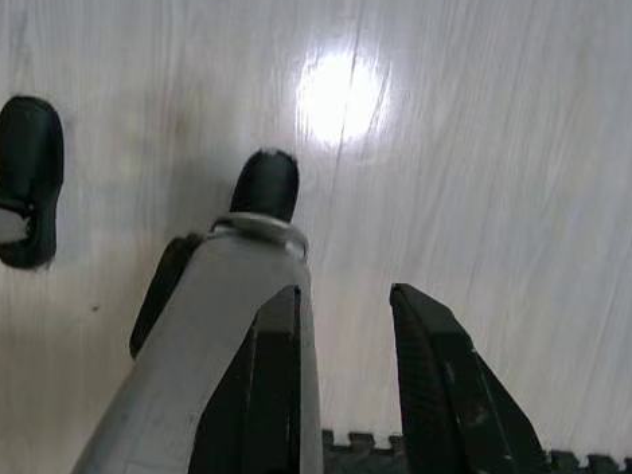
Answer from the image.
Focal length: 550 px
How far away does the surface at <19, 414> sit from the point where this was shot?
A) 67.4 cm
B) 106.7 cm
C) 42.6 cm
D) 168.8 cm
A) 67.4 cm

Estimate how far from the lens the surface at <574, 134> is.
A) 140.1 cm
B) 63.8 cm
B) 63.8 cm

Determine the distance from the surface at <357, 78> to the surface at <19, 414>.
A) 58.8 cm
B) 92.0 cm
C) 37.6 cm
A) 58.8 cm

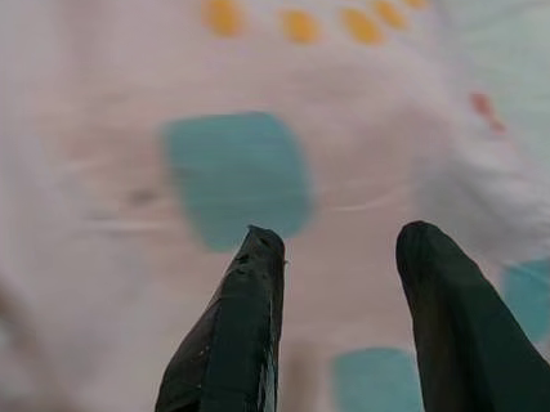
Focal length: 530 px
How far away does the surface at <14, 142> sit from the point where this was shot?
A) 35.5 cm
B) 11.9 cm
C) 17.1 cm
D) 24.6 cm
C) 17.1 cm

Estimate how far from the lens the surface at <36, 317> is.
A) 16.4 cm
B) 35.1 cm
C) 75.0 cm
A) 16.4 cm

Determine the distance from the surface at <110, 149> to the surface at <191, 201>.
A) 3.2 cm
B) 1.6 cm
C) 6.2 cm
A) 3.2 cm

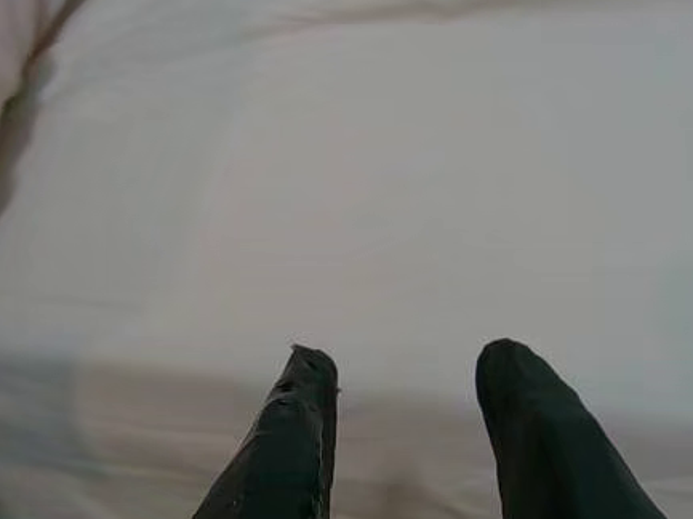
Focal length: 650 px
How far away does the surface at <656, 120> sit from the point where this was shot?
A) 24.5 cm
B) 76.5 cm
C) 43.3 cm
A) 24.5 cm

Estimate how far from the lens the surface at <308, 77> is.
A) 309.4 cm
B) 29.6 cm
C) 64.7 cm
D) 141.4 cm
B) 29.6 cm

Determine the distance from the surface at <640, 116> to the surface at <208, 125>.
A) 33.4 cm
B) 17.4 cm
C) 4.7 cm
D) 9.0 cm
B) 17.4 cm

